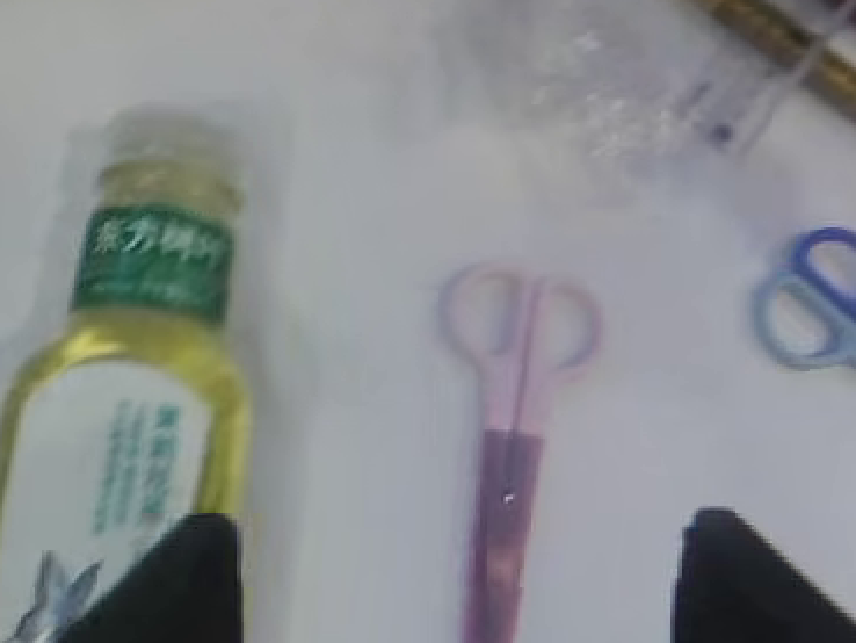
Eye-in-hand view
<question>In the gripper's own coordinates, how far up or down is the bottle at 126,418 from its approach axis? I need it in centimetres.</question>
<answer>5.2 centimetres down</answer>
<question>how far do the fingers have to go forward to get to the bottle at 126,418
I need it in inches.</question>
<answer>5.5 inches</answer>
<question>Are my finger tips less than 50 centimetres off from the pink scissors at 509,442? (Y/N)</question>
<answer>Y</answer>
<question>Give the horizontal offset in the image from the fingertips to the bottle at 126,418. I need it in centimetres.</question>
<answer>7.7 centimetres to the left</answer>
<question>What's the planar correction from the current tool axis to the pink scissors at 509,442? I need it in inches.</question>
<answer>0.7 inches to the right / 3.7 inches down</answer>
